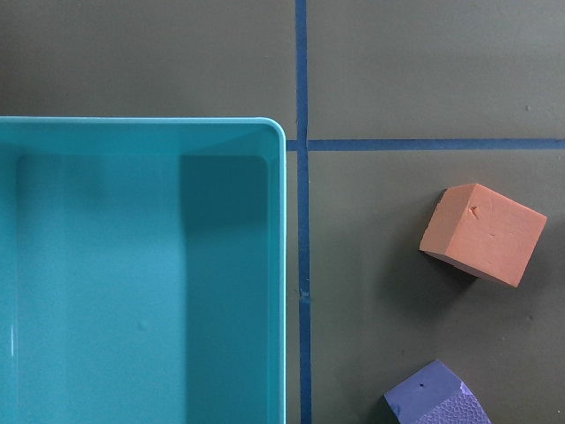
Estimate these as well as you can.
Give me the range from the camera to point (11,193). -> approx. 35.3 centimetres
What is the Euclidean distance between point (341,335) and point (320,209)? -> approx. 11.6 centimetres
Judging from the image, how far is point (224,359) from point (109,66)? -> approx. 27.9 centimetres
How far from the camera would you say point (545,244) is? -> approx. 38.0 centimetres
